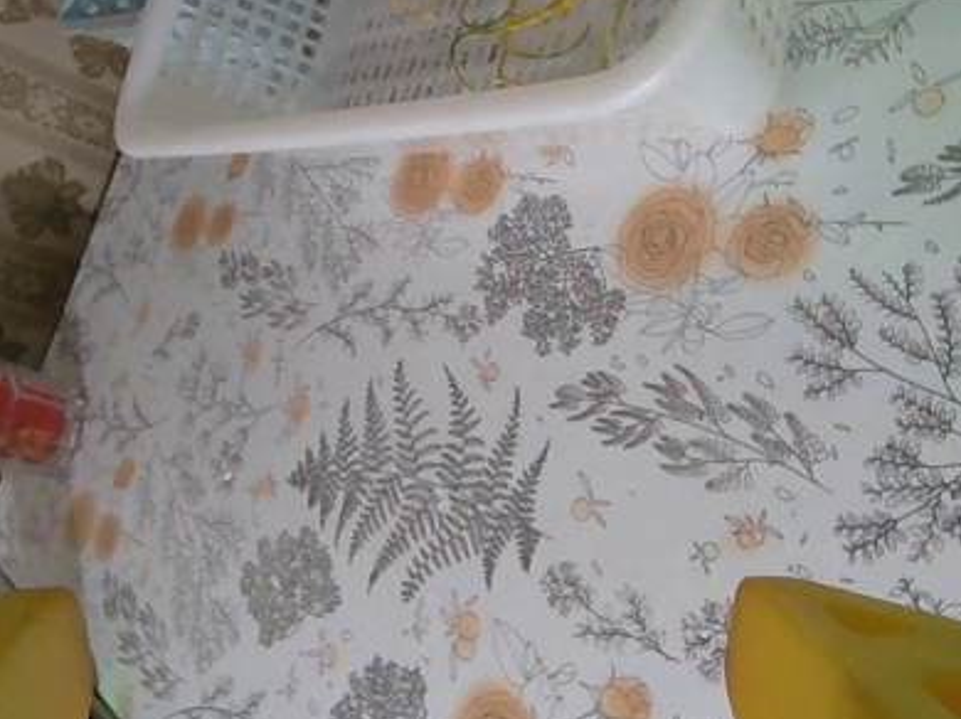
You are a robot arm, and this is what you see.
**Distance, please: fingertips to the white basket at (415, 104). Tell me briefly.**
Right now, the white basket at (415, 104) is 24 cm from the gripper tips.

